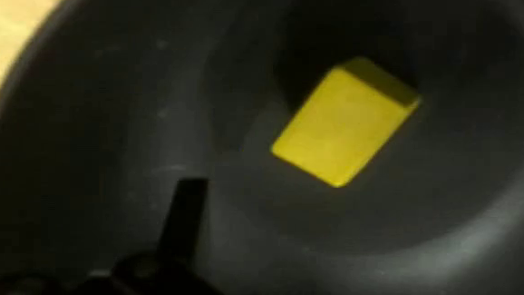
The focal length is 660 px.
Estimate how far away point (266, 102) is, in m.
0.169
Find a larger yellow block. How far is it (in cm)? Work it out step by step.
Position in the image: (355, 111)
Opposite edges: (307, 172), (385, 72)
Apparent size = √((385 - 307)² + (172 - 72)²) = 127 px
True size ≈ 3.0 cm
Distance from the camera = focal length · true size / apparent size = 660 · 3.0 / 127 = 15.6 cm
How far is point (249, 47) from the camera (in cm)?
16.0
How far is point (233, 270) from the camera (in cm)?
18.0
